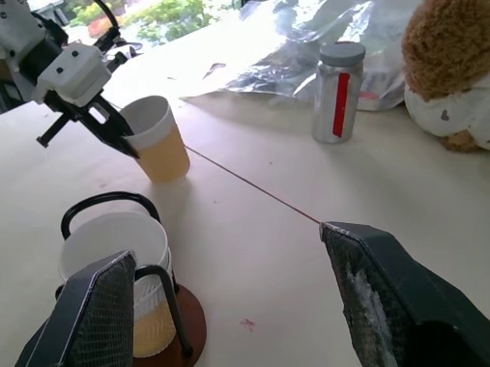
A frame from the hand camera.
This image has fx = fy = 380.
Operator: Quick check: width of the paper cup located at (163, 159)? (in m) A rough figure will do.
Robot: 0.05 m
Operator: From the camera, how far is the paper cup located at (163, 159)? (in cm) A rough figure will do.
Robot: 43 cm
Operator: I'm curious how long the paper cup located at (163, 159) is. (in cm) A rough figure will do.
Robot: 10 cm
